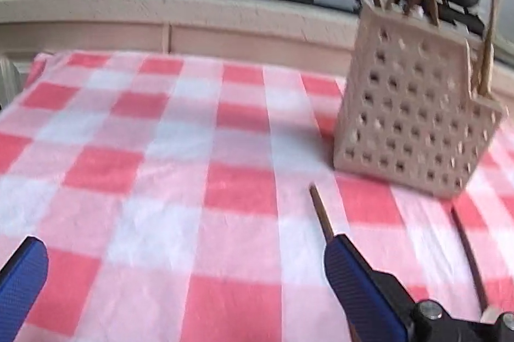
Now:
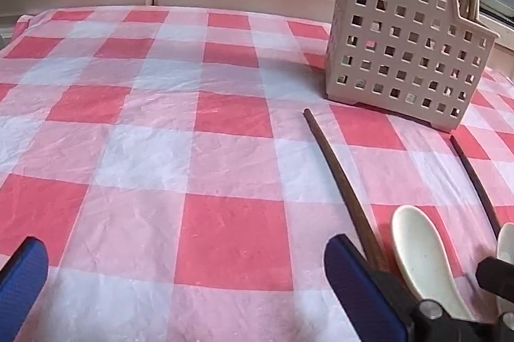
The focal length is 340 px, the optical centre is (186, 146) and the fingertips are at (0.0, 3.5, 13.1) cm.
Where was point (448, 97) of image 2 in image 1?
[452, 170]
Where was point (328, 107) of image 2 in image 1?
[334, 180]
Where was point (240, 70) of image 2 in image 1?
[251, 135]
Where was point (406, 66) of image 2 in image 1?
[413, 142]
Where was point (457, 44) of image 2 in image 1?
[464, 120]
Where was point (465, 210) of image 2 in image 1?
[455, 287]
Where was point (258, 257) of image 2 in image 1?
[254, 337]
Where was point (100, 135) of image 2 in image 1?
[114, 207]
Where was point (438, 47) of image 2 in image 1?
[445, 124]
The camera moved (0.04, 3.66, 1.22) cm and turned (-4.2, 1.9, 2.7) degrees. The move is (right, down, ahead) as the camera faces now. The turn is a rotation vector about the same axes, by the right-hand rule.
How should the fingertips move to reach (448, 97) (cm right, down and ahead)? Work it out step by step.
Same point in image 1: (452, 170)
Lens distortion: too large to triangulate
Depth by eye ≈ 23.2 cm
Right of the camera ≈ 23.2 cm
Down from the camera ≈ -4.3 cm
From the fingertips = (right, down, depth) - fingertips = (23.2, -4.3, 23.2) - (0.0, 3.5, 13.1) = (23.2, -7.8, 10.1) cm
Would closing now pinch that exact spot? no
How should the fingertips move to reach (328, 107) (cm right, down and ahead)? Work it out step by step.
Same point in image 1: (334, 180)
Lens distortion: too large to triangulate
Depth by eye ≈ 27.0 cm
Right of the camera ≈ 12.1 cm
Down from the camera ≈ -3.3 cm
From the fingertips = (right, down, depth) - fingertips = (12.1, -3.3, 27.0) - (0.0, 3.5, 13.1) = (12.1, -6.8, 13.9) cm
Would closing now pinch that exact spot? no
